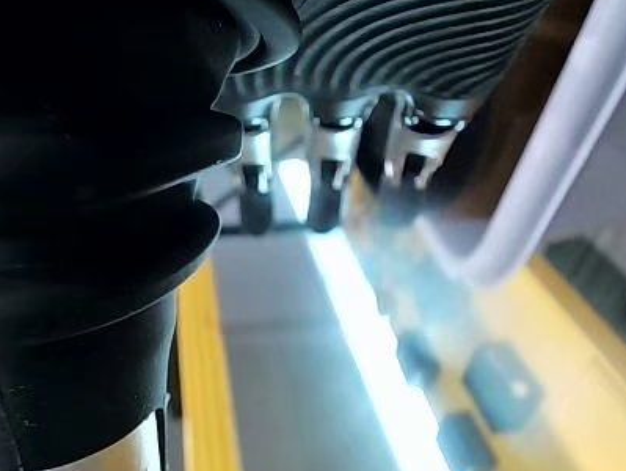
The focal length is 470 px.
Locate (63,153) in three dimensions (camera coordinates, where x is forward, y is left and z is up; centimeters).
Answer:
(5.0, 2.7, 0.9)

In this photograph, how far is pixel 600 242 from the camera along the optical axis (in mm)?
843

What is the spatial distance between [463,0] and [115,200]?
0.229 ft

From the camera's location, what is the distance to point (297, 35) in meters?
0.075

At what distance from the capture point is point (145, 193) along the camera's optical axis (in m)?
0.059

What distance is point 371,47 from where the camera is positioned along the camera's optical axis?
96mm

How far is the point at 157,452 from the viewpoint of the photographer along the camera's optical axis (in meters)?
0.087

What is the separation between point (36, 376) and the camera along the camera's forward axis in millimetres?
60

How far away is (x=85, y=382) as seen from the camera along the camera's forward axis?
0.064 m

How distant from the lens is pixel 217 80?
0.225 ft

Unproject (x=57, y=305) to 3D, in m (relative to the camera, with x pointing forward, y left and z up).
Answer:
(0.054, 0.031, -0.008)

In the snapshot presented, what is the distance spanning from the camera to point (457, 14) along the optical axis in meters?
0.092

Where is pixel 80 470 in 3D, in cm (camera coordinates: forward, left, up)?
(7.1, 3.8, -3.8)
